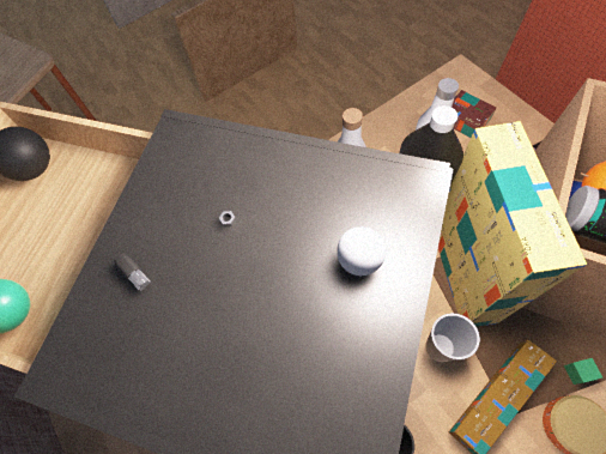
The can at (579, 427) is at a depth of 638 mm.
The distance from the camera to the plug at (131, 271) is 365 mm.
Point (500, 272) has a depth from the camera of 572 mm.
Of the box at (471, 113) and point (507, 391), the one sitting further away is the box at (471, 113).
Taking depth into account, the box at (471, 113) and the plug at (131, 271) are 772 mm apart.
Point (111, 109) sits 2038 mm from the camera.
Point (110, 201) and point (604, 126) sit about 768 mm from each other.
The picture puts point (594, 144) at a depth of 769 mm.
